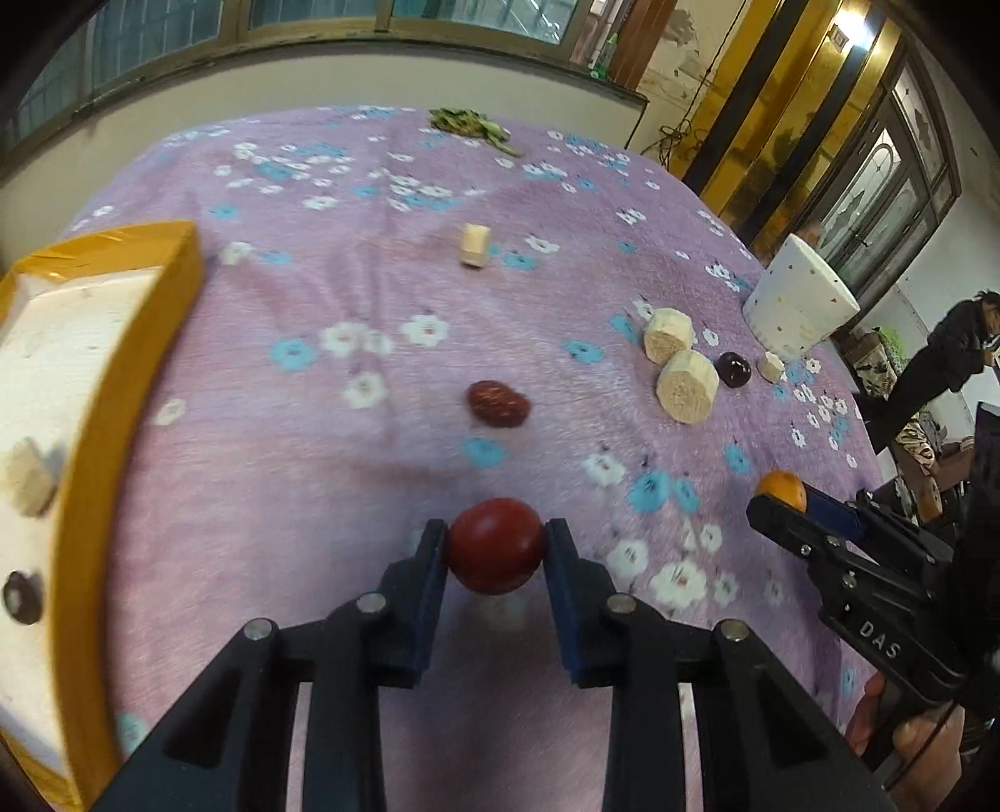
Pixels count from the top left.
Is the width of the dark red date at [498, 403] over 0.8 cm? Yes
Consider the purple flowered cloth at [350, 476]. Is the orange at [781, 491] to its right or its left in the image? Right
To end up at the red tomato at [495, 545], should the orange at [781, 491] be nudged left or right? Left
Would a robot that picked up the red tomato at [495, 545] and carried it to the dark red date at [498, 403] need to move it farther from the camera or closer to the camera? Farther
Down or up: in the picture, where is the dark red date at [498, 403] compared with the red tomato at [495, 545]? Up
